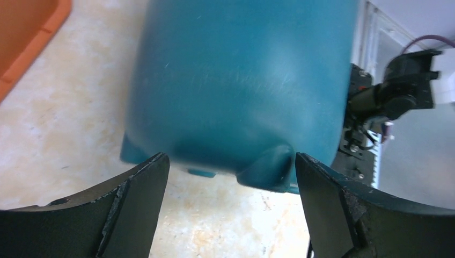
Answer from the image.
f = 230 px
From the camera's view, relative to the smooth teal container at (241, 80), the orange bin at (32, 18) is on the left.
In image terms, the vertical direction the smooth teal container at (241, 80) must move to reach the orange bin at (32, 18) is up.
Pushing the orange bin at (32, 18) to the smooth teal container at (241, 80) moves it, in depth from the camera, closer
